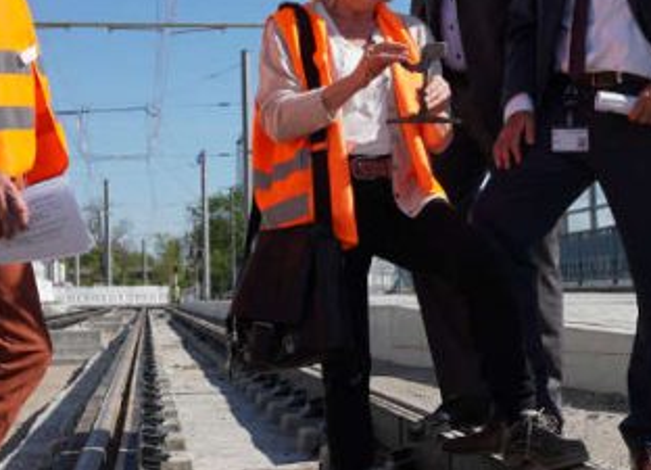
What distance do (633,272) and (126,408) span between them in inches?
174

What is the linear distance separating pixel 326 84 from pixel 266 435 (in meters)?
4.24

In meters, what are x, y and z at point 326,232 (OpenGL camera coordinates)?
(0.00, 0.01, -3.77)

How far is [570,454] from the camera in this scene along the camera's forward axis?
383cm

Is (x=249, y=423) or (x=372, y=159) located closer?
(x=372, y=159)

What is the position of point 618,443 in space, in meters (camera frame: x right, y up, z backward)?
(1.17, -0.83, -5.24)

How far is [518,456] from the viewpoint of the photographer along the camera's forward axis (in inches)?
153

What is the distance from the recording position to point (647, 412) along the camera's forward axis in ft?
12.9

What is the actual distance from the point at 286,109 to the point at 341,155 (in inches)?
8.2

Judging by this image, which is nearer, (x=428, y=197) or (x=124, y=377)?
(x=428, y=197)

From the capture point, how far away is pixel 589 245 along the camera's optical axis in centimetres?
2526

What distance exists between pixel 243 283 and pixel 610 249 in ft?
68.5

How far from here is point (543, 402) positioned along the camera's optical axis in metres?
4.33

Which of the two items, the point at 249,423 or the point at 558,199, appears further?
the point at 249,423

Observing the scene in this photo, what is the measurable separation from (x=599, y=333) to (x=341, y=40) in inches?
164

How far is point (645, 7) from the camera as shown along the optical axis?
13.2ft

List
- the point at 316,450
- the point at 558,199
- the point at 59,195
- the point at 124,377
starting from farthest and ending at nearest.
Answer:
the point at 124,377 → the point at 316,450 → the point at 558,199 → the point at 59,195

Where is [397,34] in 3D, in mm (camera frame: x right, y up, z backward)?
(218, 607, -3969)

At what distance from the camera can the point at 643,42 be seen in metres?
4.04

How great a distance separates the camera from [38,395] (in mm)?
13147

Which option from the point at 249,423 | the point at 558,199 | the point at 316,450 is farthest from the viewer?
the point at 249,423

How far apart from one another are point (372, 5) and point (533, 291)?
3.70 ft

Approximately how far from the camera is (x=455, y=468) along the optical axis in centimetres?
461
